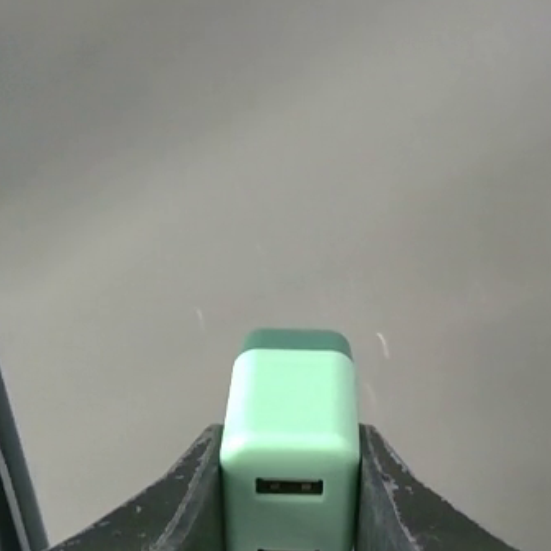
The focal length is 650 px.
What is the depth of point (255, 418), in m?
0.12
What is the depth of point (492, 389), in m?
0.24
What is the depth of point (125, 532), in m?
0.09
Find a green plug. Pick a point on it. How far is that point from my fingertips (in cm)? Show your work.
Where the fingertips would meet: at (293, 438), depth ≈ 14.9 cm
Green plug: at (291, 455), depth ≈ 11.8 cm
Ahead = object depth - fingertip depth = 11.8 - 14.9 = -3.1 cm
Right of the fingertips ≈ 0.0 cm
Down from the fingertips ≈ -0.1 cm
Total distance = √(ahead² + right² + down²) = √((-3.1)² + 0.0² + (-0.1)²) = 3.1 cm
